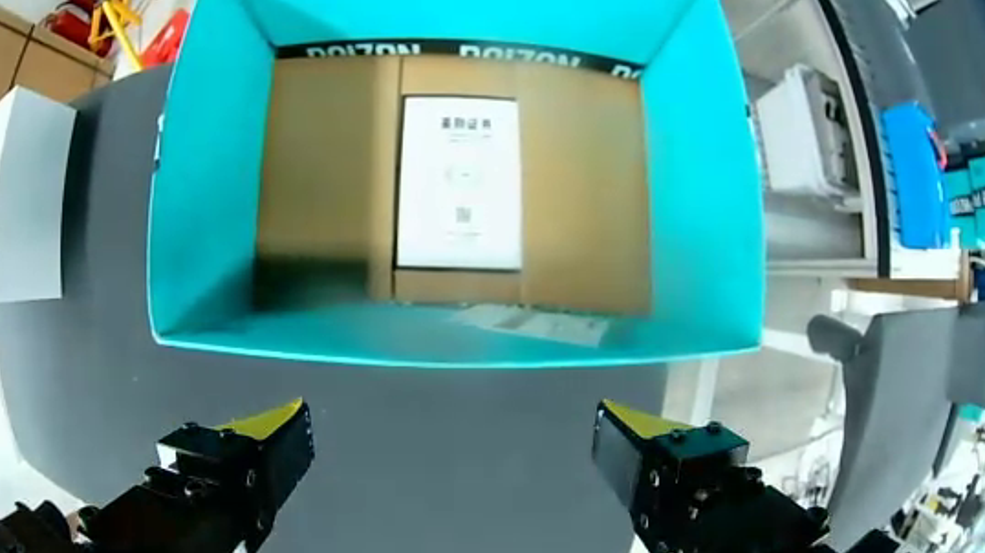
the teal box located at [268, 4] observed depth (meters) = 0.25
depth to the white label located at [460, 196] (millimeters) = 346
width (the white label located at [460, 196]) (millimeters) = 110
